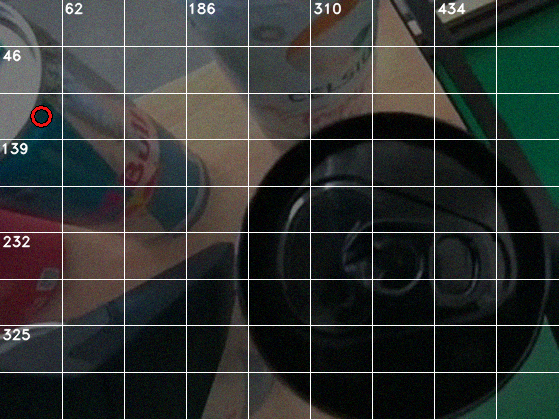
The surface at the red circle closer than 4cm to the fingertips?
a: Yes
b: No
b
